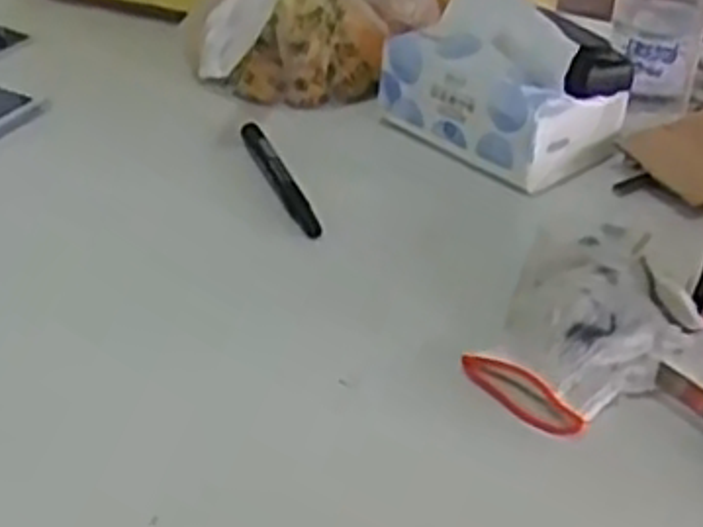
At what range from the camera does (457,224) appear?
70.6 cm

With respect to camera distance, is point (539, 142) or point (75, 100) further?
point (75, 100)

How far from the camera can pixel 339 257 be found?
66.4cm

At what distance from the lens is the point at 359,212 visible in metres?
0.708

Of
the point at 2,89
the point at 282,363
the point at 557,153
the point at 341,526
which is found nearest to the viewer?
the point at 341,526

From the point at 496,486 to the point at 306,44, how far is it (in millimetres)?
368

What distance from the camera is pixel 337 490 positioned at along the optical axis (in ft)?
1.928

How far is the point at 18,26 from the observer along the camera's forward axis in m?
0.926

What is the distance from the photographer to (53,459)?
702 millimetres

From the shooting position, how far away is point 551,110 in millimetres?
714

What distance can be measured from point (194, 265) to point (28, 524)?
7.80 inches

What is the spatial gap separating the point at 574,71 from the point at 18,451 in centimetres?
41.9

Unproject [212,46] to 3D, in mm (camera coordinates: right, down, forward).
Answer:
(-86, -134, 701)

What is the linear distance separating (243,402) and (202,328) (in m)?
0.058

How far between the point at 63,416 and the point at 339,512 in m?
0.210

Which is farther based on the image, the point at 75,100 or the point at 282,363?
the point at 75,100

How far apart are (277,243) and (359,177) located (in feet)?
0.293

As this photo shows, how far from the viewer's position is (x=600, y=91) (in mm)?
716

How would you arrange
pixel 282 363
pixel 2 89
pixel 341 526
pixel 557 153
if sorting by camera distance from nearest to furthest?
pixel 341 526, pixel 282 363, pixel 557 153, pixel 2 89

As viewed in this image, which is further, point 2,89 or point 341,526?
point 2,89

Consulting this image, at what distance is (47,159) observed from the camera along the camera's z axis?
0.741 m

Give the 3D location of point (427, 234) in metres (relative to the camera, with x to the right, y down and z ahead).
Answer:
(0.046, -0.017, 0.685)

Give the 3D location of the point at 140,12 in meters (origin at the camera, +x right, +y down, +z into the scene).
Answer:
(-0.174, -0.206, 0.930)
